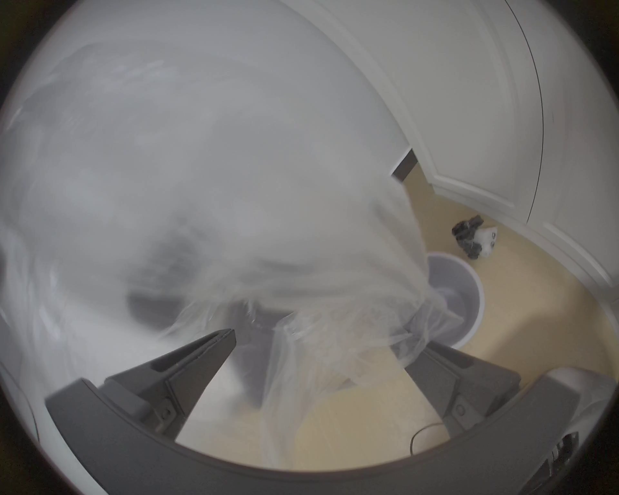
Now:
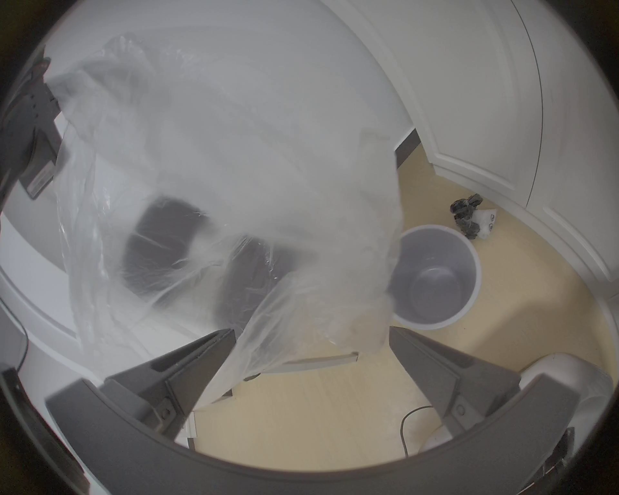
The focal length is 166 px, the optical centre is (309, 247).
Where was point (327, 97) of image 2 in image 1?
[325, 124]
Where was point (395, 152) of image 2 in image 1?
[393, 174]
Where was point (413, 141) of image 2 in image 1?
[410, 161]
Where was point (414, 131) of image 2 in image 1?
[411, 151]
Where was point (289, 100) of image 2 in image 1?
[288, 129]
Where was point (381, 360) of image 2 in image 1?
[391, 383]
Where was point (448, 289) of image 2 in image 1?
[453, 310]
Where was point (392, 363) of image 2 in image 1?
[401, 385]
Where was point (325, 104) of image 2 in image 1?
[323, 132]
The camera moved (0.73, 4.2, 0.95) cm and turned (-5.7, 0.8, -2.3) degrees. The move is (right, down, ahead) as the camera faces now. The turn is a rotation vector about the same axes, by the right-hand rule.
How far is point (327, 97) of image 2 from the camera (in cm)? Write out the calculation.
In image 1: (325, 124)
Lens distortion: too large to triangulate
Estimated depth ~ 47.1 cm
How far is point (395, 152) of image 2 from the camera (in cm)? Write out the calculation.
In image 1: (393, 174)
Lens distortion: too large to triangulate
Estimated depth ~ 68.2 cm
